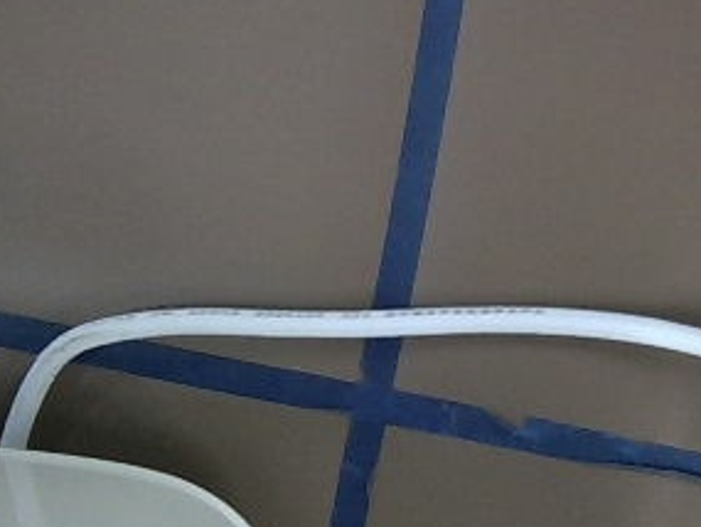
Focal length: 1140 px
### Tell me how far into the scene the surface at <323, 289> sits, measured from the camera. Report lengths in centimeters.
That's 31.0cm.

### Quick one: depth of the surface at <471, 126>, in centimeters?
It's roughly 30.3cm from the lens.

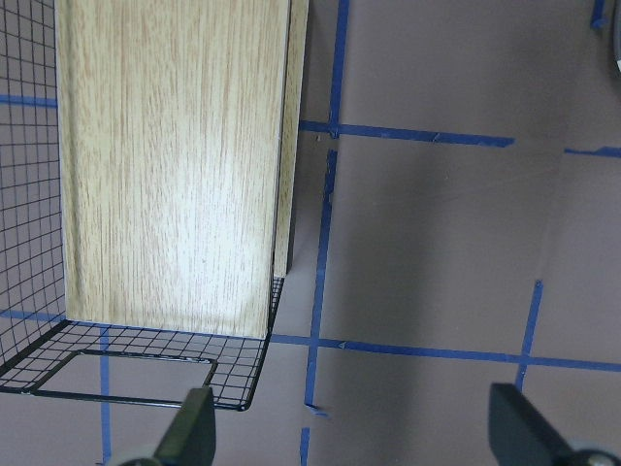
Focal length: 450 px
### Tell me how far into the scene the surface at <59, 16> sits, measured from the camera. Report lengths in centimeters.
That's 32.6cm.

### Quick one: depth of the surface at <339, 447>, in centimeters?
It's roughly 58.0cm from the lens.

